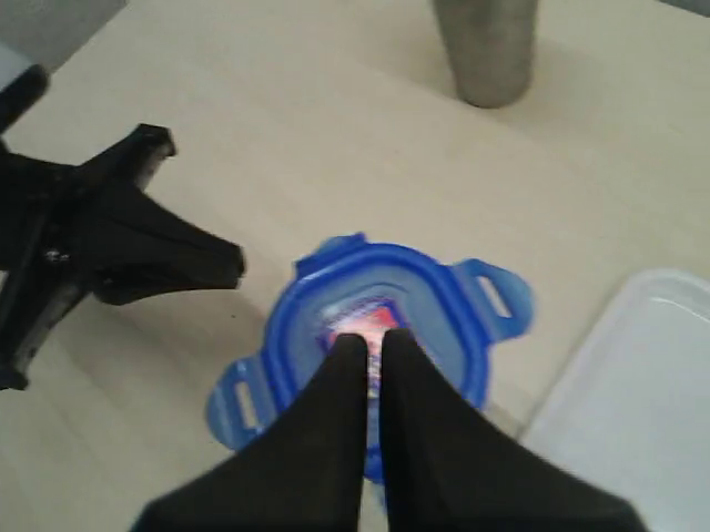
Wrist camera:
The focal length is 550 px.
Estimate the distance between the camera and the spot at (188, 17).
0.596 metres
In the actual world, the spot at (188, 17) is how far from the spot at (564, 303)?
0.486 metres
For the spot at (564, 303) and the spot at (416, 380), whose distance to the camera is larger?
The spot at (564, 303)
